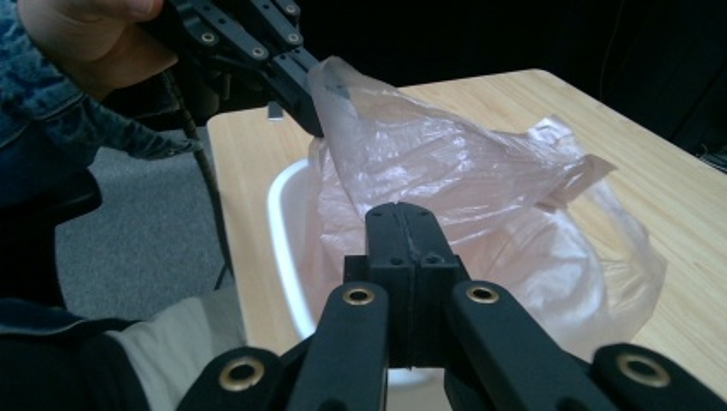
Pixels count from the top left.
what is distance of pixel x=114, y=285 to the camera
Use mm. 1060 millimeters
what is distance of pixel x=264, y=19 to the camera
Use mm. 193 millimeters
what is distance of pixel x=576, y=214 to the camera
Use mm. 401 millimeters
